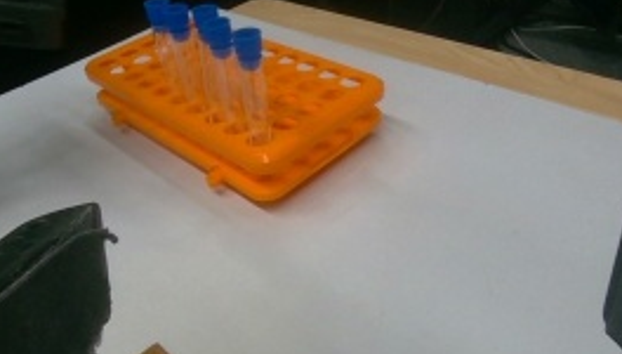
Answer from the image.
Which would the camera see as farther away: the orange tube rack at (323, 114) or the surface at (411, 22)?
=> surface at (411, 22)
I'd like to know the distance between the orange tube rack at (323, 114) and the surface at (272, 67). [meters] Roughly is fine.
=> 0.09
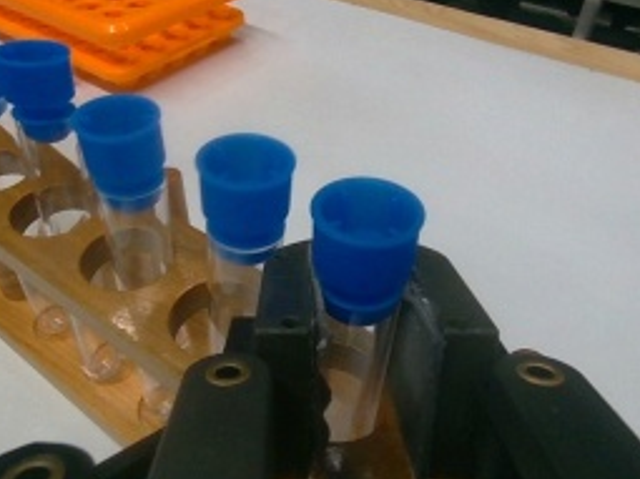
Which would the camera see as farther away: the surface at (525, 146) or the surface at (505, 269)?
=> surface at (525, 146)
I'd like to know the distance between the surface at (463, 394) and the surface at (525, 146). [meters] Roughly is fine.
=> 0.28
